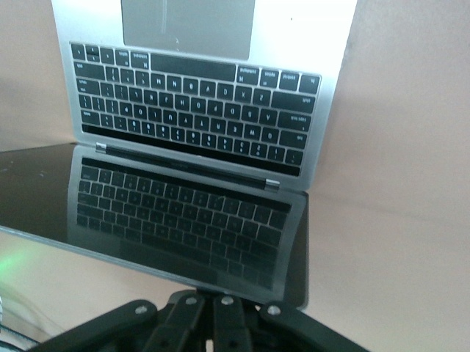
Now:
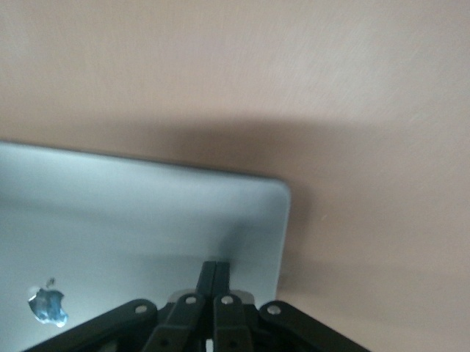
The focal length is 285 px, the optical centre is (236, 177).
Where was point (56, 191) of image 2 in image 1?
out of view
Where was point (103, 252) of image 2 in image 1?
[222, 30]
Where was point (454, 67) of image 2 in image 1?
out of view
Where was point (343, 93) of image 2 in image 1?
out of view
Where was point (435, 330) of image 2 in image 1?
[456, 82]
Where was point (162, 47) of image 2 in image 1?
out of view
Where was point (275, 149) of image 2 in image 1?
out of view
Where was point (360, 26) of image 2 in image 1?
out of view
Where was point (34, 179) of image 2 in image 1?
out of view
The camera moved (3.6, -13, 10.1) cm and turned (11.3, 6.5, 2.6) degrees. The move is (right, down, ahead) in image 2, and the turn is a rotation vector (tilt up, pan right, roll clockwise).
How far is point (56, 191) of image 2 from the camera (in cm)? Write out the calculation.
In image 1: out of view, so can't triangulate
Estimated depth ≈ 17.5 cm
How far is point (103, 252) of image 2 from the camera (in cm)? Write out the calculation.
In image 1: (222, 30)
Lens distortion: small
With the camera's turn undone = (222, 30) rotated by (-11.3, -6.5, -2.6) degrees = (186, 95)
Shift in y = 95 - 252 = -157 px
Pixels from centre = 95 - 177 = -82 px
Depth = (focal length × move down - pixels from centre × move ahead) / shift = (285 × (-13) - (-82) × 10.1) / (-157) = (-3705 - (-828.2)) / (-157) = -2876.8 / (-157) = 18.3 cm
